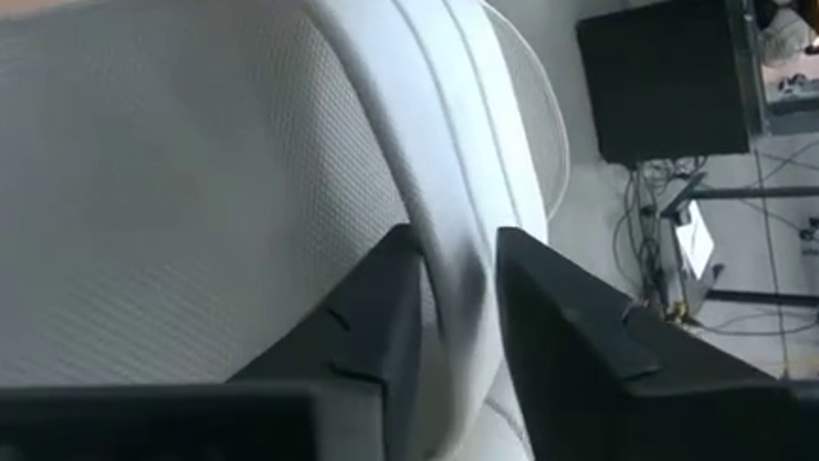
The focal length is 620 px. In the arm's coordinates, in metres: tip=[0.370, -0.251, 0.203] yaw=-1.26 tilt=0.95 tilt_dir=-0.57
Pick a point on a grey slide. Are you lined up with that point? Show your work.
Grey slide: pixel (463, 216)
Where the gripper would land if lowered vertically: (343, 250)
Error right in the image ≈ -0.007 m (measured in the arm's xy plane; from this camera angle, the point appears right of the landing spot)
Error up in the image ≈ 0.005 m
Image right, in the arm's axes = (cos(yaw), sin(yaw)) = (cos(-1.26), sin(-1.26)) = (0.306, -0.952)
Image up, in the arm's axes = (-sin(yaw), cos(yaw)) = (0.952, 0.306)
Move = error right × image right + error up × image up = -0.007 × (0.306, -0.952) + 0.005 × (0.952, 0.306) = (0.003, 0.008) m
New position = tip + move = (0.370, -0.251) + (0.003, 0.008) = (0.373, -0.243) m
Length of the move = √(0.003² + 0.008²) = 0.009 m
Lined up (within 0.02 m)? 0.009 < 0.02, so yes
